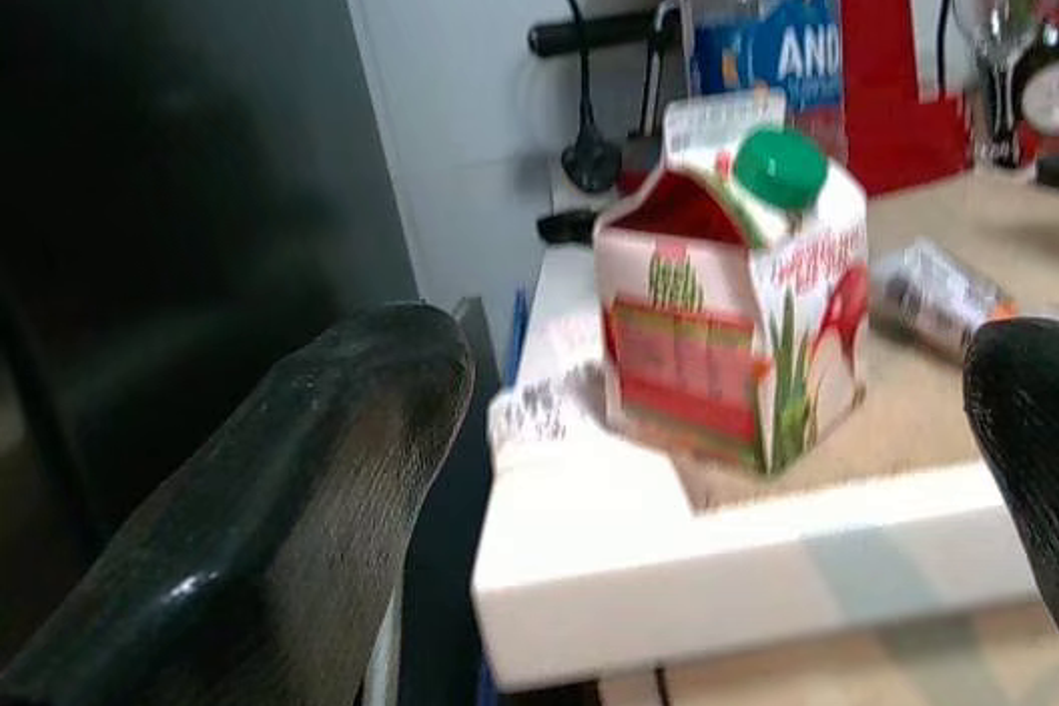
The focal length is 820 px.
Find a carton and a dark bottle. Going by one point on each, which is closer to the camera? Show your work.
Carton: at (733, 293), depth ≈ 22.4 cm
Dark bottle: at (1057, 69), depth ≈ 65.1 cm
Compare the depths: 22.4 < 65.1
Closer to the camera: carton
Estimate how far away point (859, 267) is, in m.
0.260
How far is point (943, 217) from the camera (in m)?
0.481
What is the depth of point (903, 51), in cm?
55.8
